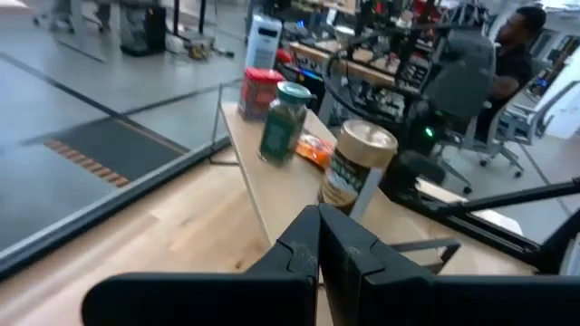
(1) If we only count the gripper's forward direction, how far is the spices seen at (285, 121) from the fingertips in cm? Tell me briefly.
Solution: 28.4cm forward.
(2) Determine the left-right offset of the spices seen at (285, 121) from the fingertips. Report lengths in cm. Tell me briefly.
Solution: Estimate: 1.9cm to the left.
